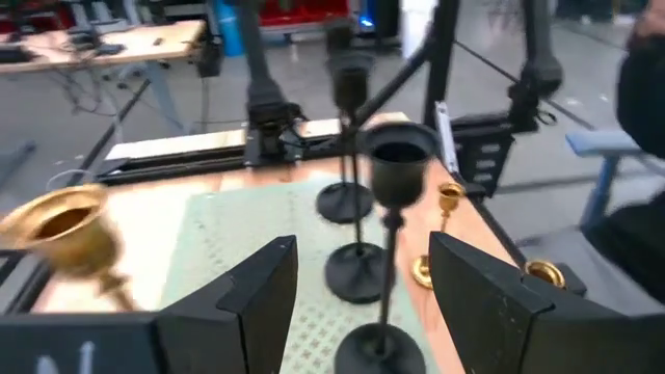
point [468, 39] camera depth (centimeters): 411.9
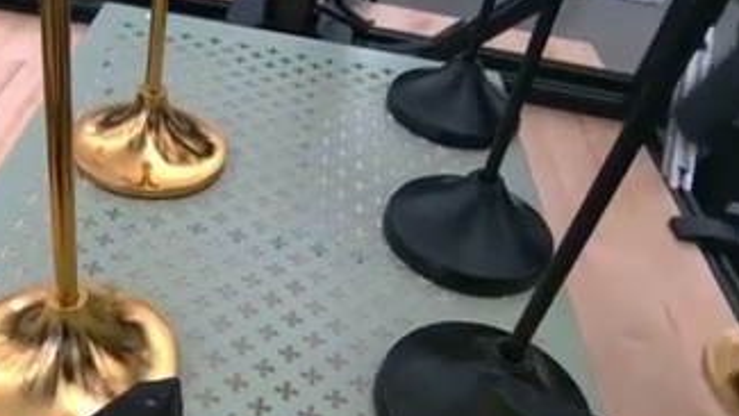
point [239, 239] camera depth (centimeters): 28.5
